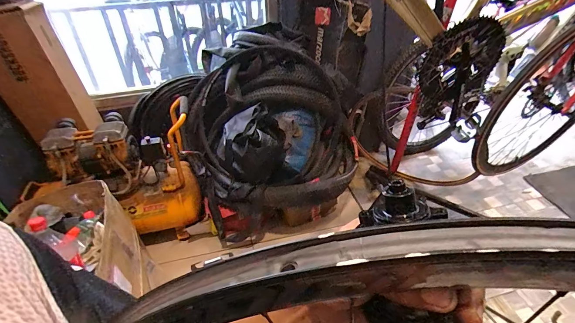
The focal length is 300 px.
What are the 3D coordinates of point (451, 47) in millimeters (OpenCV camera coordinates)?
(416, -289, 753)

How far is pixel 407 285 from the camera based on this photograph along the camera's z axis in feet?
0.472

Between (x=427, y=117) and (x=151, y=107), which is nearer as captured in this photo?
(x=151, y=107)

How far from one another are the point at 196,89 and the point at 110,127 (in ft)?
1.299

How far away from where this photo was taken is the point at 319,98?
4.279 feet

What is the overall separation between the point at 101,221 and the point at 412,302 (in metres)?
0.963

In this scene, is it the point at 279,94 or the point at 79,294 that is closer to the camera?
the point at 79,294

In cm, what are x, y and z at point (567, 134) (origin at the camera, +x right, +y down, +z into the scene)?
(190.1, -18.2, 200.9)

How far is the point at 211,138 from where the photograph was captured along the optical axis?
132.8 centimetres

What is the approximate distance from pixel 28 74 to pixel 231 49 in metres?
0.762

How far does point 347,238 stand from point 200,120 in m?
1.251

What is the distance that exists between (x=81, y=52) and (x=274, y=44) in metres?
0.954

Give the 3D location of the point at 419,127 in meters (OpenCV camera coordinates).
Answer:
(0.788, -0.202, 1.772)

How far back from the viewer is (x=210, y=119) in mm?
1320

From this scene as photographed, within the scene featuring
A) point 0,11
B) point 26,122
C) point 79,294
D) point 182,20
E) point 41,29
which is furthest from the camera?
point 182,20

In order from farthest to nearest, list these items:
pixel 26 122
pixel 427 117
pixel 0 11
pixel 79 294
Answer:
pixel 427 117 → pixel 26 122 → pixel 0 11 → pixel 79 294

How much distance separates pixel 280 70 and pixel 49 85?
35.63 inches

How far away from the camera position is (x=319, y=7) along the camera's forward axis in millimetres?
1300

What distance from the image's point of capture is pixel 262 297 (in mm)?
151

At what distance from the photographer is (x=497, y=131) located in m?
1.114

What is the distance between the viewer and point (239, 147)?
1193mm

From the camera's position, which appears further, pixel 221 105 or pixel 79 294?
pixel 221 105

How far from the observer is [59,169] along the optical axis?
106.2 cm
